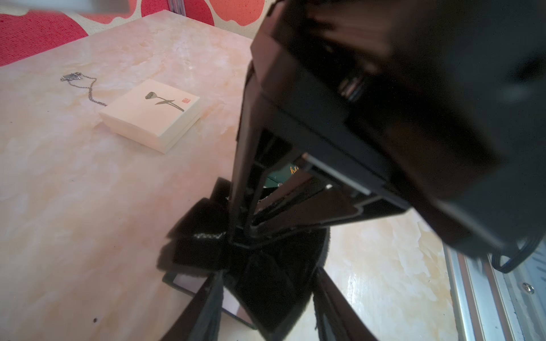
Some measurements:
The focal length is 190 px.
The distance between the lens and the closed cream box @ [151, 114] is 24.6 centimetres.
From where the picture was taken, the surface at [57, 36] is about 39.2 centimetres away.
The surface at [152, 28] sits 47.3 centimetres from the camera.
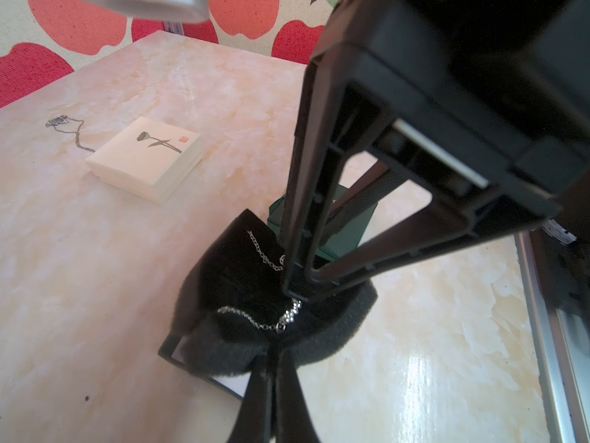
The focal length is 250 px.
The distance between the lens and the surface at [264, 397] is 6.9 centimetres.
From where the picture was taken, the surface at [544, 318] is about 23.7 centimetres away.
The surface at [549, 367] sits 21.4 centimetres from the camera.
